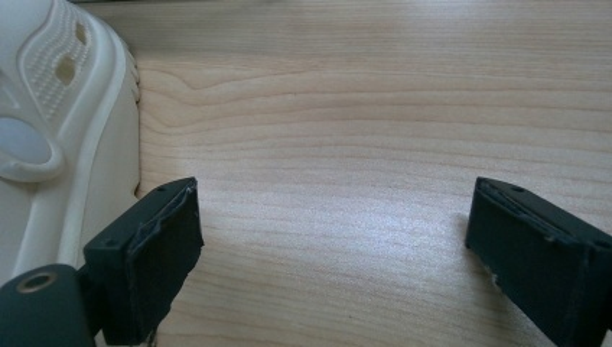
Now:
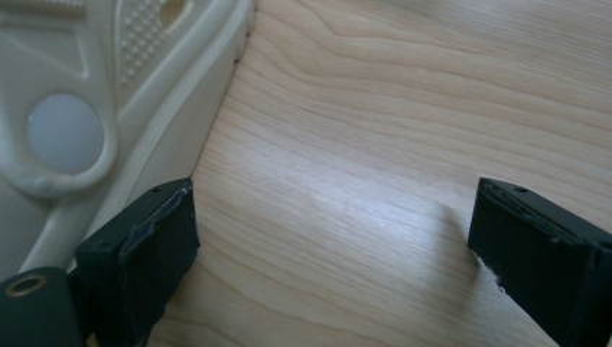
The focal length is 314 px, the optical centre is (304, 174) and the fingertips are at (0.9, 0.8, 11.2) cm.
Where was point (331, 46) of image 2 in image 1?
[189, 100]
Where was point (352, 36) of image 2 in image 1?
[207, 87]
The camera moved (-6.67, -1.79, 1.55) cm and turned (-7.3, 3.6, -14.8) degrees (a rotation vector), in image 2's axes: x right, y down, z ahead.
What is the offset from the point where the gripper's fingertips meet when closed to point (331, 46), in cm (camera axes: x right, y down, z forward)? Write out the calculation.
Match in image 1: (189, 100)
Lens distortion: small
With the camera's turn undone = (189, 100) rotated by (7.3, -3.6, 14.8) degrees = (190, 22)
Disparity in x = 190 - 331 = -141 px
Pixels from centre = 190 - 304 = -114 px
Depth = (focal length * move right - pixels from centre * move ahead) / disparity = (314 * (-6.67) - (-114) * 1.55) / (-141) = (-2094.38 - (-176.7)) / (-141) = -1917.68 / (-141) = 13.6 cm
Right of the camera = (x - centre x) * depth / focal length = (331 - 304) * 13.6 / 314 = 1.2 cm
Down from the camera = (y - centre y) * depth / focal length = (46 - 174) * 13.6 / 314 = -5.5 cm
Offset = (right, down, depth) - fingertips = (1.2, -5.5, 13.6) - (0.9, 0.8, 11.2) = (0.3, -6.3, 2.4) cm
Between the fingers? no
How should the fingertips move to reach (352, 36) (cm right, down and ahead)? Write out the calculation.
Match in image 1: (207, 87)
Lens distortion: small
With the camera's turn undone = (207, 87) rotated by (7.3, -3.6, 14.8) degrees = (212, 14)
Disparity in x = 212 - 352 = -140 px
Pixels from centre = 212 - 304 = -92 px
Depth = (focal length * move right - pixels from centre * move ahead) / disparity = (314 * (-6.67) - (-92) * 1.55) / (-140) = (-2094.38 - (-142.6)) / (-140) = -1951.78 / (-140) = 13.9 cm
Right of the camera = (x - centre x) * depth / focal length = (352 - 304) * 13.9 / 314 = 2.1 cm
Down from the camera = (y - centre y) * depth / focal length = (36 - 174) * 13.9 / 314 = -6.1 cm
Offset = (right, down, depth) - fingertips = (2.1, -6.1, 13.9) - (0.9, 0.8, 11.2) = (1.2, -6.9, 2.7) cm
Between the fingers? no
